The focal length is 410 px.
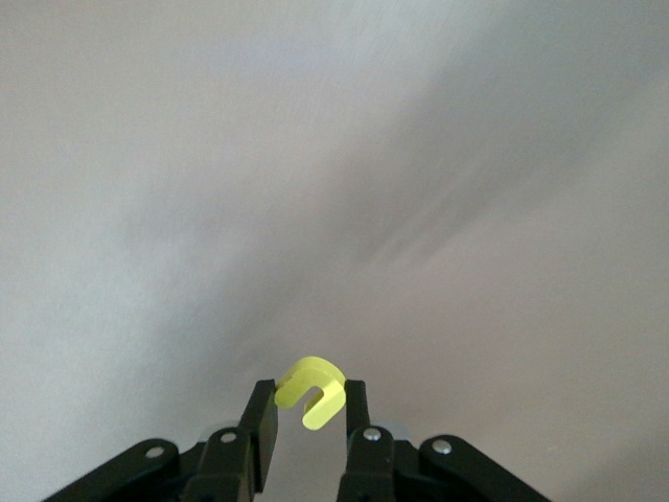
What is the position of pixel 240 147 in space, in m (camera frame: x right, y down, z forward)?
(-0.053, -0.058, 0.222)

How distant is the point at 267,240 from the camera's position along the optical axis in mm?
241

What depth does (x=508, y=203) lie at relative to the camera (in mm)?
238

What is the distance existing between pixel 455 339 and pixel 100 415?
0.25 m

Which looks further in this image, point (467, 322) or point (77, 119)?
point (467, 322)

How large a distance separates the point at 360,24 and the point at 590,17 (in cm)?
11.8

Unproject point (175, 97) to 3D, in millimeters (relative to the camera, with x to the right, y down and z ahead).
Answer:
(-85, -82, 212)

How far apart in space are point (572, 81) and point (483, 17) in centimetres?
6.0

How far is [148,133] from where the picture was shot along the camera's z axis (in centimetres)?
21.8

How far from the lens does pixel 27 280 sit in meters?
0.24

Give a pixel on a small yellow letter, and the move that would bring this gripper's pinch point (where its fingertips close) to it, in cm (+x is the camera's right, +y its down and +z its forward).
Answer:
(310,384), offset (0.1, -1.1, -1.5)

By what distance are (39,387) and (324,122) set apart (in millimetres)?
258

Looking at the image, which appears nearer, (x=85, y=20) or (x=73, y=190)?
(x=85, y=20)

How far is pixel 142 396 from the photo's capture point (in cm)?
27.7

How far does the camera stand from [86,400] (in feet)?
0.91

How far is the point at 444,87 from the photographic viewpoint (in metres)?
0.21

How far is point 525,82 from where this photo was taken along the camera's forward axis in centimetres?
21.5

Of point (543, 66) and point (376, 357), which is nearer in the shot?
point (543, 66)
